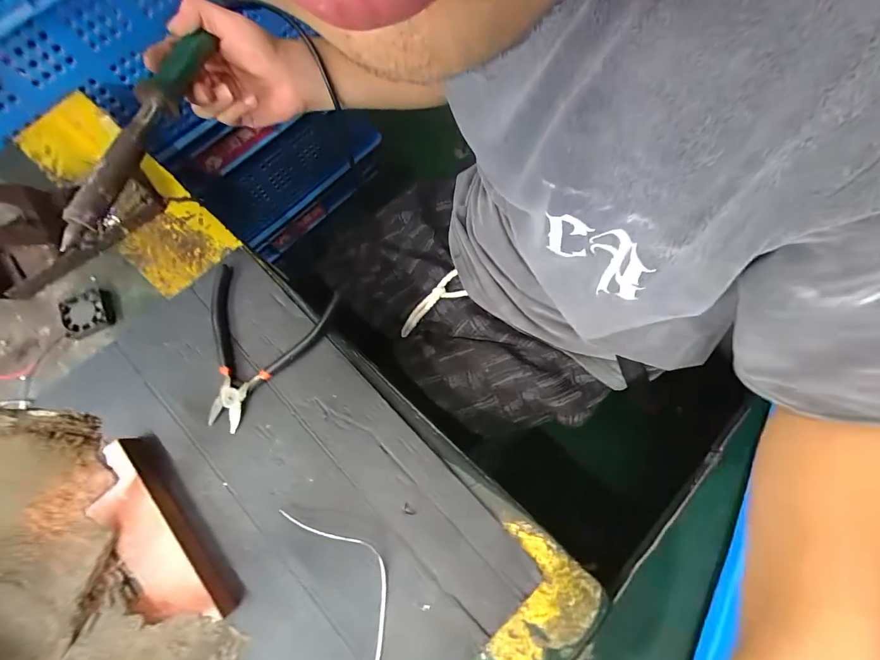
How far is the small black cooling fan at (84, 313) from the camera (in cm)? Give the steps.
Opposite edges: (61, 324), (114, 300)
True span across the line of sight ≈ 5.6 cm
Span in the image = √((114 - 61)² + (324 - 300)²) = 58 px
Focal length ≈ 380 px
Depth = focal length · true span / span in the image = 380 · 5.6 / 58 = 36.7 cm
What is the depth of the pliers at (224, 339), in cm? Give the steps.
Opposite edges: (208, 423), (338, 294)
True span across the line of sight ≈ 17.0 cm
Span in the image = √((338 - 208)² + (423 - 294)²) = 183 px
Depth = focal length · true span / span in the image = 380 · 17.0 / 183 = 35.3 cm
